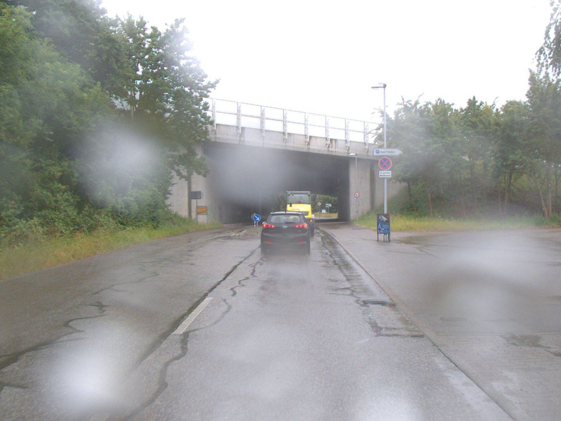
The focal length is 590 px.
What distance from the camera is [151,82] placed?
3890 cm

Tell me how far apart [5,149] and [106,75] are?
20.4 meters

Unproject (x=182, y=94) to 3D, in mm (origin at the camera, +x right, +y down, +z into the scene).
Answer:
(-6651, -7541, 40160)

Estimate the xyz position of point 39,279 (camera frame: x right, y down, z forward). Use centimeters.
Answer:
(-522, 141, 1290)

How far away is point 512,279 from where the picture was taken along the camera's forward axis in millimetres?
12930

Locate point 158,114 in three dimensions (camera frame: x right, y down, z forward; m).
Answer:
(-9.53, -7.17, 46.07)

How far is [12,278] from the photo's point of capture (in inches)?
519

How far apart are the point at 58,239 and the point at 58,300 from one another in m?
8.65

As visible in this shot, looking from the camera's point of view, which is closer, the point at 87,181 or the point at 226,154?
the point at 87,181

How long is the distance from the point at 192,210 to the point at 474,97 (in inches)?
1050

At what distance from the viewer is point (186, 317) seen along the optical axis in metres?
8.04

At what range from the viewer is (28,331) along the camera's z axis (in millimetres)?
7427

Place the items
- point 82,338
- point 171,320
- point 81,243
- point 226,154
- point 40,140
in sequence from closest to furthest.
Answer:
point 82,338, point 171,320, point 81,243, point 40,140, point 226,154

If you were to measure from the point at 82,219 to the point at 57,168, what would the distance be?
332 centimetres

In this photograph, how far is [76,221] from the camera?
865 inches

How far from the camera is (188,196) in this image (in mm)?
53335

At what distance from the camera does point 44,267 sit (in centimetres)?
1533

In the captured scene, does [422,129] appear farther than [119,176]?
Yes

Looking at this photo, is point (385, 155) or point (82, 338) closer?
point (82, 338)

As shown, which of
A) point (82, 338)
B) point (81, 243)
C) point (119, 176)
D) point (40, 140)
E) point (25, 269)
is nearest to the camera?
point (82, 338)

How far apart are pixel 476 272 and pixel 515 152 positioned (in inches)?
1116

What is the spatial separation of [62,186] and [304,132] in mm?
39812

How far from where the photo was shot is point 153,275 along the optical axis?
13391 millimetres
